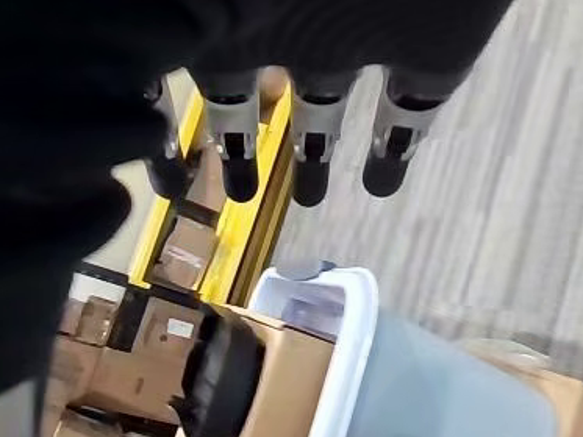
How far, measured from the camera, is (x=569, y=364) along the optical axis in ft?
2.36

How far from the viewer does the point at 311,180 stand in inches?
8.72

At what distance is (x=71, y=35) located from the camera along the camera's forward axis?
2.44 inches

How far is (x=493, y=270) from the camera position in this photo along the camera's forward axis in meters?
0.90

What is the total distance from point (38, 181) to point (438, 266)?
101.4 cm

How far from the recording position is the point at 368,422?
47.5 cm

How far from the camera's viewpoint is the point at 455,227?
40.10 inches

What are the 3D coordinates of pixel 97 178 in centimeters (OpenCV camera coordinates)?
(-3.1, -0.6, 7.6)

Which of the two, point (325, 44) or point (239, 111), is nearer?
point (325, 44)

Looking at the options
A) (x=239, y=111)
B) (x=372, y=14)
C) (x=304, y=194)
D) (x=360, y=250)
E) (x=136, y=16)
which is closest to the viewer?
(x=136, y=16)

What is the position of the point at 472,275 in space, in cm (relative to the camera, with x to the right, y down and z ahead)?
(33.2, 10.7, 93.7)

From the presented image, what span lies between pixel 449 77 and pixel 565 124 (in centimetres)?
86.8

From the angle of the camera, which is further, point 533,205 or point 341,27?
point 533,205

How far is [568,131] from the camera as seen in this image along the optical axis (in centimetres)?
86.7

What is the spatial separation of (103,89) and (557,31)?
3.515 feet

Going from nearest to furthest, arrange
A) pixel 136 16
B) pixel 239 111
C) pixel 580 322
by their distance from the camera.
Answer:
1. pixel 136 16
2. pixel 239 111
3. pixel 580 322

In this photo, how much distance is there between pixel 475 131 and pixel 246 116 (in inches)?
37.69

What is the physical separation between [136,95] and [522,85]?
1050 millimetres

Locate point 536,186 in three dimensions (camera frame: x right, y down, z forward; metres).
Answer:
(0.414, -0.052, 0.884)

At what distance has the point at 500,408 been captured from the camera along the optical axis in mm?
541

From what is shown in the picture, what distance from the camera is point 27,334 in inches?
3.30

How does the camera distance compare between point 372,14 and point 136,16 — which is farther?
point 372,14

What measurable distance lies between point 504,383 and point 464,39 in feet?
1.71
